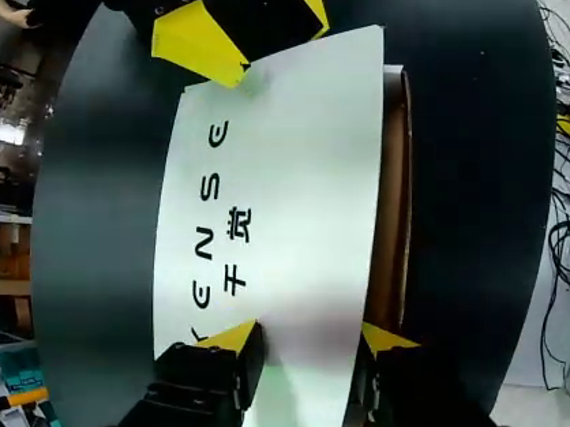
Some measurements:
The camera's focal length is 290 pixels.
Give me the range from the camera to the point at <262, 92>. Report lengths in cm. 13.3
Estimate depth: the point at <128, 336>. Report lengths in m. 0.238
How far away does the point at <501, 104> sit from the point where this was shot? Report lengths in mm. 130
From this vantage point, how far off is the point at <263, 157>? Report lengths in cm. 11.9
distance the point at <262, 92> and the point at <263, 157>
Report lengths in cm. 3.8
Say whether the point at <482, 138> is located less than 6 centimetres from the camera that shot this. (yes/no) No.
